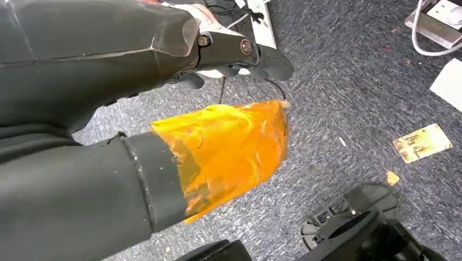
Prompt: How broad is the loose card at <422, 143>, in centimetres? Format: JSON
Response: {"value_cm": 5.4}

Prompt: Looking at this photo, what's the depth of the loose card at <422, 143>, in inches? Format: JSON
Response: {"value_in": 18.0}

